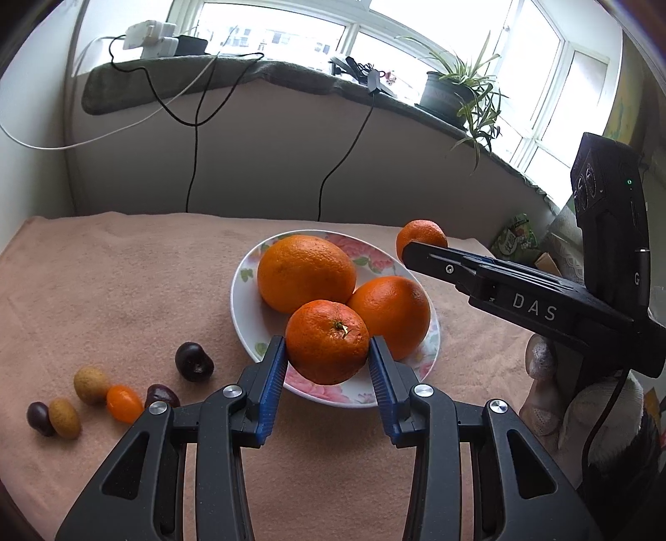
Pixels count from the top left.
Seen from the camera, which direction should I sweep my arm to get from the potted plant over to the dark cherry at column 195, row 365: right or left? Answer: left
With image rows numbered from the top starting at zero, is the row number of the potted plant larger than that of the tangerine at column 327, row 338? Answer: no
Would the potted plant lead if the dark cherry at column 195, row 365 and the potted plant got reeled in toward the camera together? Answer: no
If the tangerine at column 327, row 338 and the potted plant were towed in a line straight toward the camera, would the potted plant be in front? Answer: no
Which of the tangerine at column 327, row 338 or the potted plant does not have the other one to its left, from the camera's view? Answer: the tangerine
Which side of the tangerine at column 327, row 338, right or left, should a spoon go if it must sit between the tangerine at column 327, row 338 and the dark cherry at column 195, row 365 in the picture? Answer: left
